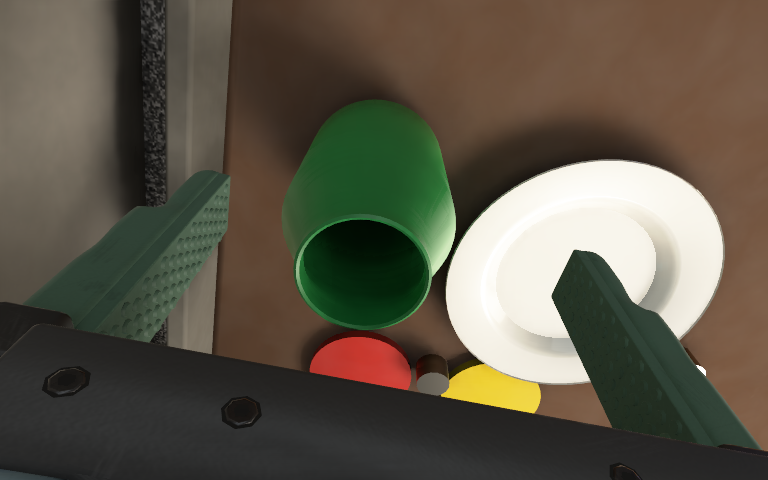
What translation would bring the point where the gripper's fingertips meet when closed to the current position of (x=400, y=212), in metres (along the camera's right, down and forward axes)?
(0.002, -0.011, 0.046)

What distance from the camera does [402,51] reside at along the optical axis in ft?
0.946

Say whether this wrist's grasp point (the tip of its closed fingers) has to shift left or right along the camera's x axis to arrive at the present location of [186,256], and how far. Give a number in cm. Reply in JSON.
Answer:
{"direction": "left", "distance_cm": 5.5}

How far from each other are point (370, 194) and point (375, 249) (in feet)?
0.358

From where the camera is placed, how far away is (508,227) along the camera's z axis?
0.328 metres

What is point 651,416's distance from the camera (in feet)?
0.334

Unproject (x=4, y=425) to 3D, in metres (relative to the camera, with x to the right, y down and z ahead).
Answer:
(-0.040, 0.020, 0.049)

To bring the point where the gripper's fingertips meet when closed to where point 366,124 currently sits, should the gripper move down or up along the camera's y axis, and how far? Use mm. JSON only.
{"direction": "up", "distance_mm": 61}

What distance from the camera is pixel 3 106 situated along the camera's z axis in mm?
677

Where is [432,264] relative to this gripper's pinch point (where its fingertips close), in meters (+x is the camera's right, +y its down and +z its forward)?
(0.017, 0.012, 0.061)

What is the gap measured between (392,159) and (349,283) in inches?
3.37

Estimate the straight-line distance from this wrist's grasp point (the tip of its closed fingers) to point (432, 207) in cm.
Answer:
6.6

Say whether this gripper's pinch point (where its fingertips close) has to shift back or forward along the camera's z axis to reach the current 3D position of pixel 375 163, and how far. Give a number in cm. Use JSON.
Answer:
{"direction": "forward", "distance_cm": 5.9}

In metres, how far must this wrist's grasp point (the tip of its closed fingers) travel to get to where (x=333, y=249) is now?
0.143

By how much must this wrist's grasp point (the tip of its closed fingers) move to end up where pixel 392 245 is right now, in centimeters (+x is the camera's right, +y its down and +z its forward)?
(0.0, 0.4, 15.4)

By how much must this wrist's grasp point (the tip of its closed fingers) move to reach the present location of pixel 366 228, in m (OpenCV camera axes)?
(-0.018, -0.008, 0.178)

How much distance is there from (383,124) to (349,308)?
0.325 feet

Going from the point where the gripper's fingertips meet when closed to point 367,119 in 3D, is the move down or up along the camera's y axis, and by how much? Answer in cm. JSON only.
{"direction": "up", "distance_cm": 6.6}

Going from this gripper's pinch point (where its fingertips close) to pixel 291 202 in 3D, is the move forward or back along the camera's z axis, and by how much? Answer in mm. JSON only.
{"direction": "forward", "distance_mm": 72}

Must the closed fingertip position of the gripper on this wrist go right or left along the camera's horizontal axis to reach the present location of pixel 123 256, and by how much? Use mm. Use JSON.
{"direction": "left", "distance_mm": 59}
